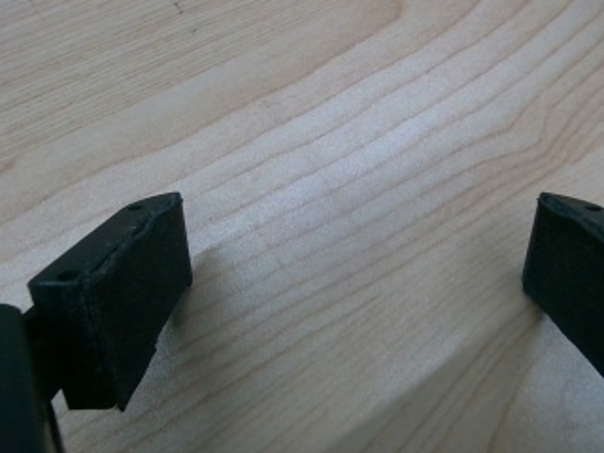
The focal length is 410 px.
Prompt: Please tell me the depth of the spot at (106, 291) as seen from the camera.
A: 1.9 centimeters
B: 6.8 centimeters
C: 3.6 centimeters
Response: B

Prompt: Range to the spot at (352, 168)?
A: 43.6 centimeters
B: 22.4 centimeters
C: 11.5 centimeters
D: 84.8 centimeters
Response: C

Prompt: Work out how far the spot at (33, 318) is from the camera's viewpoint.
A: 13.0 centimeters
B: 6.8 centimeters
C: 25.0 centimeters
D: 48.2 centimeters
Response: B

Prompt: Camera-to-spot at (29, 199) range?
A: 7.0 centimeters
B: 2.6 centimeters
C: 4.3 centimeters
D: 11.6 centimeters
Response: D

